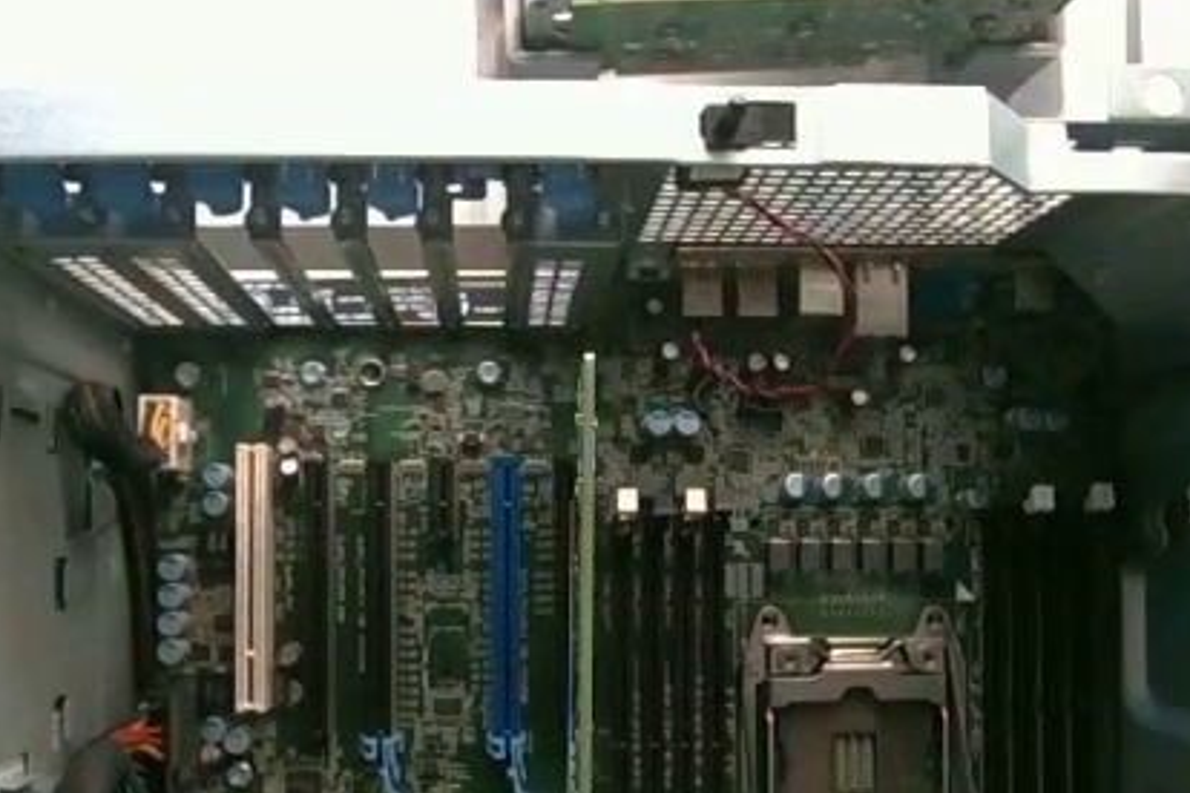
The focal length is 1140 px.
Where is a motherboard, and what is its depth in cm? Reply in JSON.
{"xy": [679, 624], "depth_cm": 37.5}
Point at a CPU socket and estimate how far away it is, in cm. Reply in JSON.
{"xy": [852, 722], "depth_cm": 37.4}
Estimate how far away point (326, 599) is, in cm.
36.6
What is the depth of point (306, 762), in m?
0.373
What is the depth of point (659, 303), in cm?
36.6
